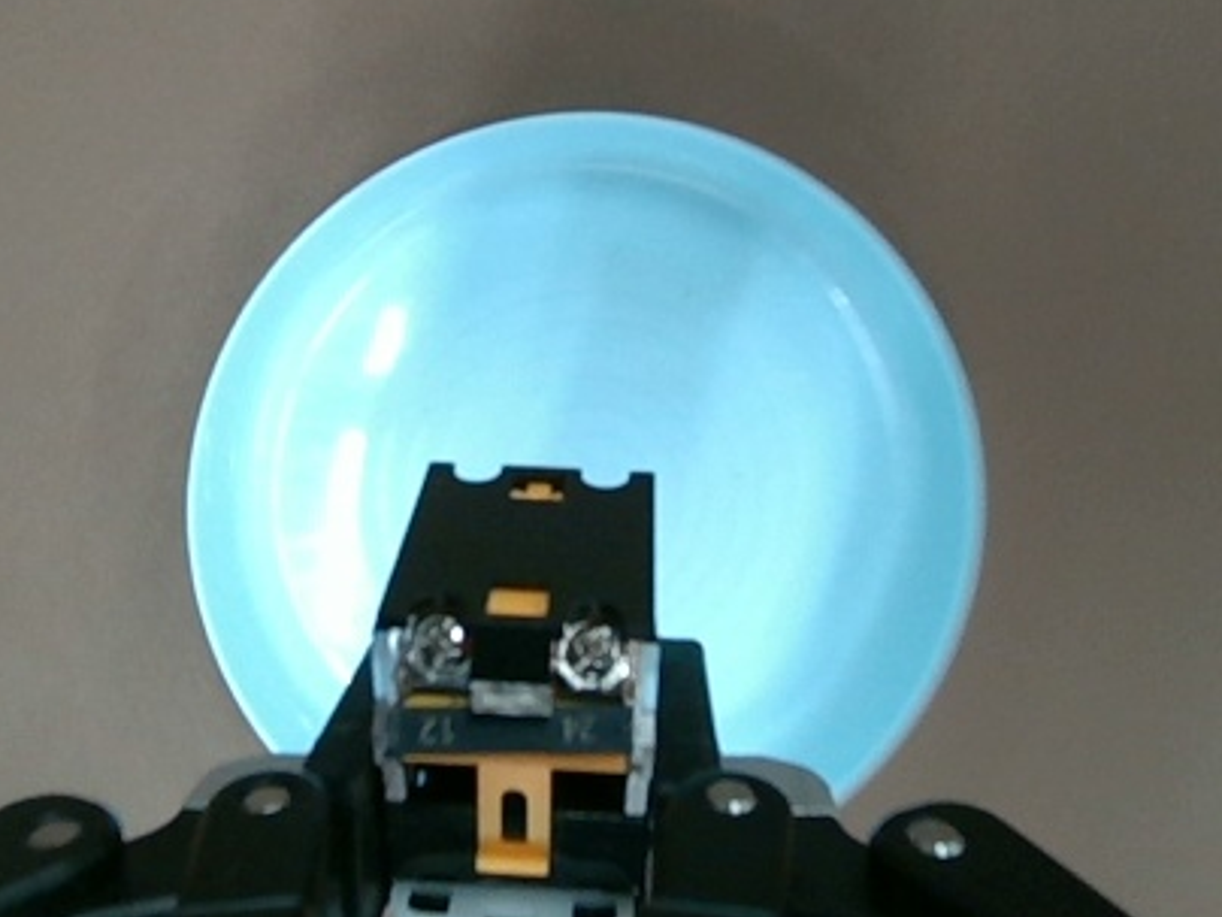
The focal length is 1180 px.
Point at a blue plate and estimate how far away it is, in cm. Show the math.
Location: (603, 292)
Edges: (200, 411), (978, 474)
Span in the image = √((978 − 200)² + (474 − 411)²) = 781 px
True span ≈ 18.2 cm
Depth = focal length × true span ÷ span in the image = 1180 × 18.2 ÷ 781 = 27.5 cm
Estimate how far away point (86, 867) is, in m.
0.11
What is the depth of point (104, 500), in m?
0.28
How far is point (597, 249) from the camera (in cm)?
28.4
